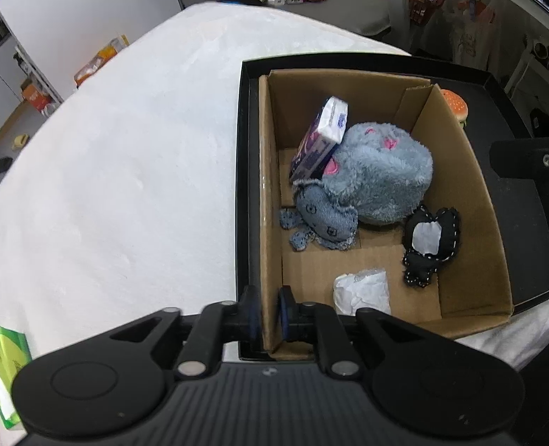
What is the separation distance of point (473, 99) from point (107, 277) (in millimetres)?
549

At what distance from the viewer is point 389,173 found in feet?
0.56

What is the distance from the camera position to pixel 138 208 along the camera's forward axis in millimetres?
263

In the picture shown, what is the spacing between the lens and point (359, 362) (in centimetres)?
6.1

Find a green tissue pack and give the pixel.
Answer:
(6, 368)

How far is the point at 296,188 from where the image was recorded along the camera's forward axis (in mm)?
205

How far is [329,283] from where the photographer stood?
0.20 m

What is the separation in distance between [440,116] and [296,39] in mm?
307

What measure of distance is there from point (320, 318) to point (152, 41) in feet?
2.08

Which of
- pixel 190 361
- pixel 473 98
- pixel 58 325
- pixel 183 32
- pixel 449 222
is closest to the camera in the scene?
pixel 190 361

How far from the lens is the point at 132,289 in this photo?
22.6cm

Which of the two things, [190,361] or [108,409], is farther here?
[190,361]

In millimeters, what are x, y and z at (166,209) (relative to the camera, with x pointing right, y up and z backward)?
(-113, 15, -258)

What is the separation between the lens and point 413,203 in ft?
0.61

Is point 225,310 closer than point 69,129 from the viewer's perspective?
Yes

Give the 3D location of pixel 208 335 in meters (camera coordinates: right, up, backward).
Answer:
(-0.020, -0.035, -0.074)

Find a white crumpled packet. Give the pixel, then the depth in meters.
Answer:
(363, 290), 0.173 meters

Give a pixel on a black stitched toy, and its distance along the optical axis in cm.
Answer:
(430,241), 17.6 cm

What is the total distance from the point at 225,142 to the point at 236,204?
0.10 m

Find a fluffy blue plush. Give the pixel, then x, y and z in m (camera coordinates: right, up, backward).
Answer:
[381, 174], at (0.076, 0.035, -0.172)

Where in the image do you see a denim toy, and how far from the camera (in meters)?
[318,220], 0.199 meters

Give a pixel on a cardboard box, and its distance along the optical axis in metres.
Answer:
(459, 192), 0.162 metres

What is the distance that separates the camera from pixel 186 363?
0.06m
